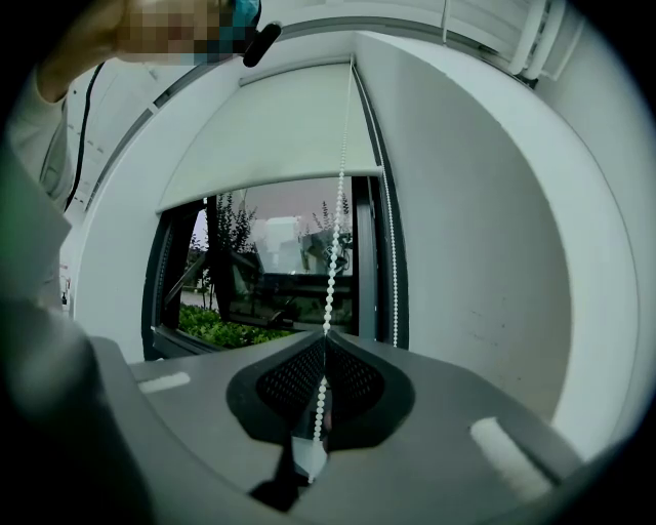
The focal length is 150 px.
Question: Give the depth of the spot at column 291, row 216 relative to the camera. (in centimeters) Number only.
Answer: 57.1

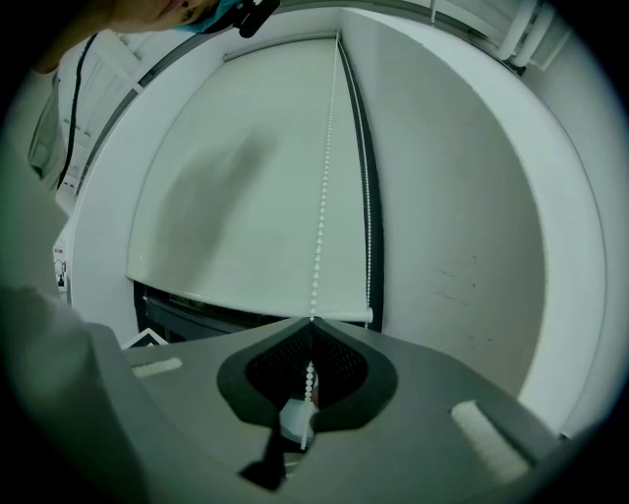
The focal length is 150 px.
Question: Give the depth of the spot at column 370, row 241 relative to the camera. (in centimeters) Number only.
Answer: 25.0

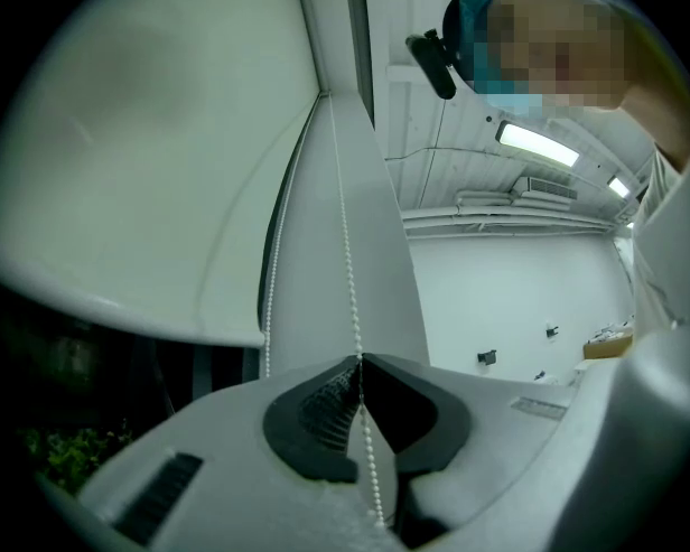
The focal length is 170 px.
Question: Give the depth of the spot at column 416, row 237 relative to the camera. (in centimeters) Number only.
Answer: 189.1

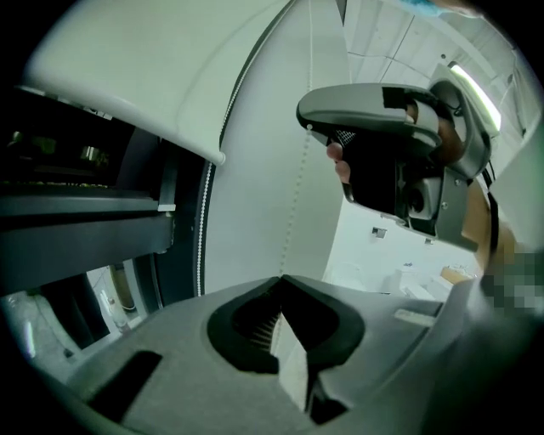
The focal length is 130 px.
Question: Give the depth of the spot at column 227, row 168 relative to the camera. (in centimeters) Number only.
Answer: 21.8

